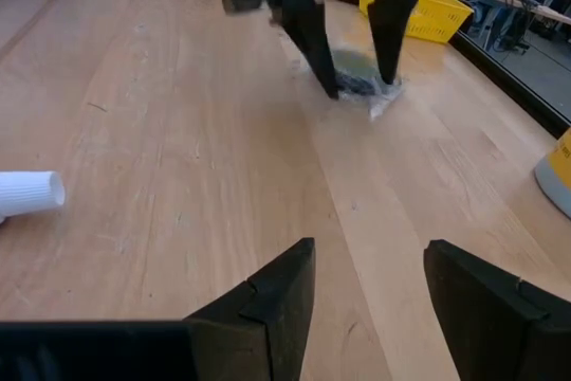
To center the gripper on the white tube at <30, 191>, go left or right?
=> Confirmed: left.
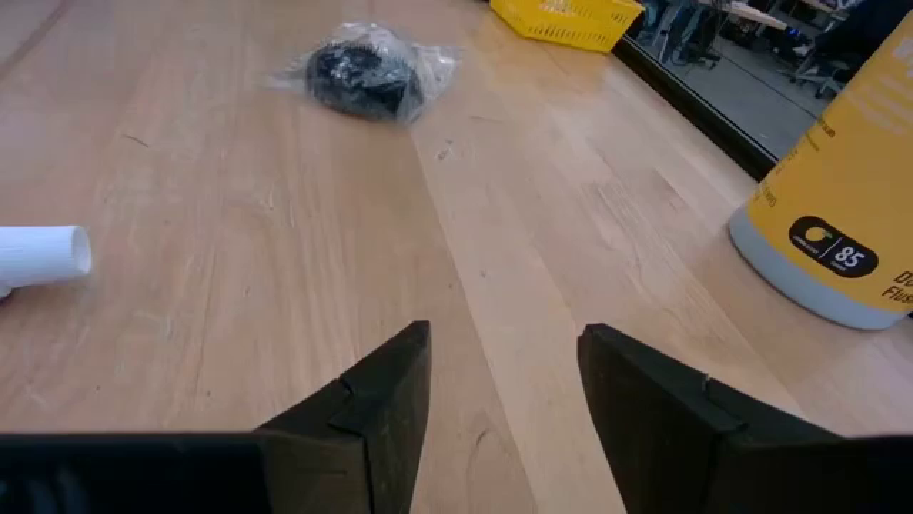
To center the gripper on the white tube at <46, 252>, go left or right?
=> Confirmed: left.
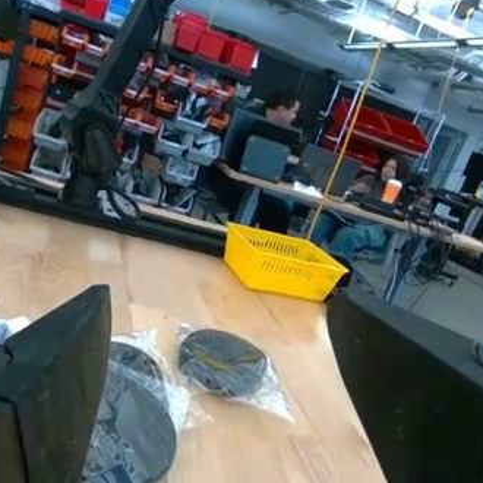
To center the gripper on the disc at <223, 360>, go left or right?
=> Confirmed: right.
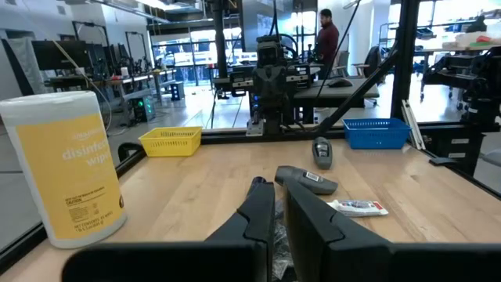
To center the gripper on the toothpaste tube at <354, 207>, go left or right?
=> Confirmed: right.
